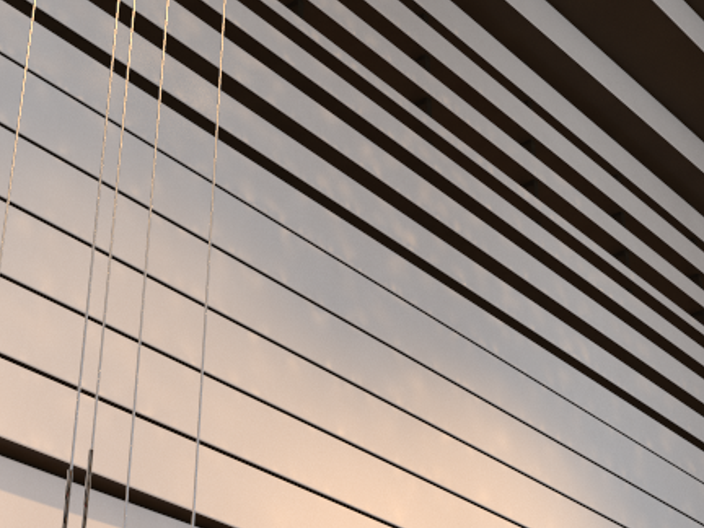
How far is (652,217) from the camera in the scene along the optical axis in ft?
19.1

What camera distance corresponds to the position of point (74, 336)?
3155 mm

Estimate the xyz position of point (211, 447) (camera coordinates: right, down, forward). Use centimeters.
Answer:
(-33, 43, 336)

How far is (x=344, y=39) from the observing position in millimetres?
4617

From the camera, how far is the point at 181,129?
3.69 meters

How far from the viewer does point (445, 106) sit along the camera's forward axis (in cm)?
486

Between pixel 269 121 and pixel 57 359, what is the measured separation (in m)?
1.22

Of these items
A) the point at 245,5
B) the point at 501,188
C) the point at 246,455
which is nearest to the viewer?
the point at 246,455

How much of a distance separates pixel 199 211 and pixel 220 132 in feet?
1.01

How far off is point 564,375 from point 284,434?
145 centimetres

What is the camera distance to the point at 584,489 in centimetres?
454

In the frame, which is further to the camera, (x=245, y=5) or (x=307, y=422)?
(x=245, y=5)

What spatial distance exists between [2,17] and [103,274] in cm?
61

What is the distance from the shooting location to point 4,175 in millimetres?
3184

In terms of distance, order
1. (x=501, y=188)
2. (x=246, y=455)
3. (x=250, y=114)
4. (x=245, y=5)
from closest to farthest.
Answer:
1. (x=246, y=455)
2. (x=250, y=114)
3. (x=245, y=5)
4. (x=501, y=188)

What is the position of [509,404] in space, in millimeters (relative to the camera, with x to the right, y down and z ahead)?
(482, 431, 4379)

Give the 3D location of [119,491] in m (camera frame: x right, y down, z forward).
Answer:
(-0.51, 0.50, 3.14)

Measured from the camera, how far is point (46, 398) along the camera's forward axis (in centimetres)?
303

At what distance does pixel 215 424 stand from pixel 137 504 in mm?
286

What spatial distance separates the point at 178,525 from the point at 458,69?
2310mm

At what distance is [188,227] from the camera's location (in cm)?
357

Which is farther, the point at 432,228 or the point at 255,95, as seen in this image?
the point at 432,228
